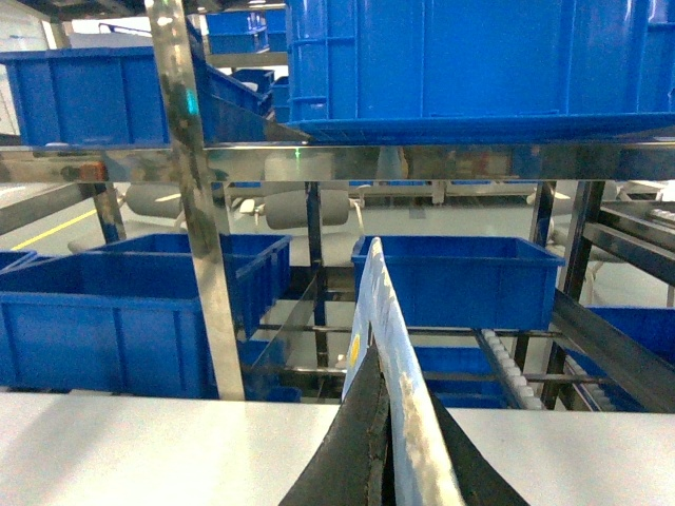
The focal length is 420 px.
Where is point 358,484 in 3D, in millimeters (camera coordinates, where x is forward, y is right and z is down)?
(62, 1, 32)

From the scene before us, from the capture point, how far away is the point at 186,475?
490 mm

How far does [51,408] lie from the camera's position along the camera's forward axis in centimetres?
58.7

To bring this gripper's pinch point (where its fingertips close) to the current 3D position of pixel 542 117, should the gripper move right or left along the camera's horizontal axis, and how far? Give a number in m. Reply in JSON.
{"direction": "right", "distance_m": 0.182}

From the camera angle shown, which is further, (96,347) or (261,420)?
(96,347)

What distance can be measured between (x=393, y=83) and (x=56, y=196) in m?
1.087

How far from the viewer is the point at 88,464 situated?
20.05 inches

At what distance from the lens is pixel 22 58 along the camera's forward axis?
72.9cm

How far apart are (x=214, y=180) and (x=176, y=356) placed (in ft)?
1.082

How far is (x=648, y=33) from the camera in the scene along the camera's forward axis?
0.401m

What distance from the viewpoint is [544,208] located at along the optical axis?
44.76 inches

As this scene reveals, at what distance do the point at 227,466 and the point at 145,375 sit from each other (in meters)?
0.263

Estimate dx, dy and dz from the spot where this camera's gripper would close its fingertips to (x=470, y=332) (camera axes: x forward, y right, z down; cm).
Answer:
(94.1, 29.1, 14.8)

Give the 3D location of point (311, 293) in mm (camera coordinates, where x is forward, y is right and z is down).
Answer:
(1168, -102, 84)

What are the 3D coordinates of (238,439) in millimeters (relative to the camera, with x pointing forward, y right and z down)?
(531, -139, 222)

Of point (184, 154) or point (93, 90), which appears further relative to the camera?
point (93, 90)

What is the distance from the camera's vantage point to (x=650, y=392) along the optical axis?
0.717 meters

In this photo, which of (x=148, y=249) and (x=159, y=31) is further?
(x=148, y=249)

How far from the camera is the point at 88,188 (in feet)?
4.042

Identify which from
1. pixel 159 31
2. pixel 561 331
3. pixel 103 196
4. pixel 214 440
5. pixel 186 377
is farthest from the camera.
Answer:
pixel 103 196

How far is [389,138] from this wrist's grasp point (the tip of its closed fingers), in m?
0.405

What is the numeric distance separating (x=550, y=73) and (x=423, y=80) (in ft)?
0.403

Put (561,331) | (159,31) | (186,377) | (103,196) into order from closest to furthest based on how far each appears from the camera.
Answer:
1. (159,31)
2. (186,377)
3. (561,331)
4. (103,196)

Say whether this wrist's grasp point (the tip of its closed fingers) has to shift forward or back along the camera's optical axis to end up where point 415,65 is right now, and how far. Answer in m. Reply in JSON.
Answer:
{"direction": "forward", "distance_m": 0.325}

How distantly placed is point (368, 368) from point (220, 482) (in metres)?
0.481

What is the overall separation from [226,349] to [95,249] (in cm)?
69.0

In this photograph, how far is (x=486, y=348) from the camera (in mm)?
913
